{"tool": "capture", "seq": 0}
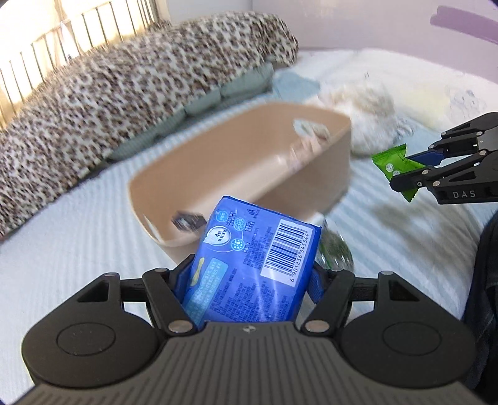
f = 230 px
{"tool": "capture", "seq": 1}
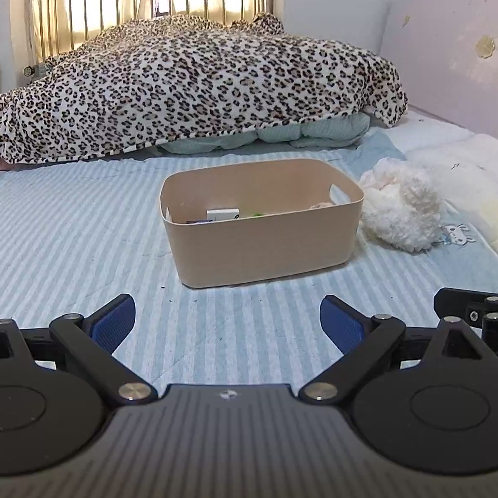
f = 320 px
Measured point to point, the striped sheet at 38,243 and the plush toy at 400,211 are 663 millimetres apart.
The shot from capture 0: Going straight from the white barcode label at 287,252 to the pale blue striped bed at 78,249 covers 440 millimetres.
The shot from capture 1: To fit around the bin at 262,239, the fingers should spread 266 millimetres.
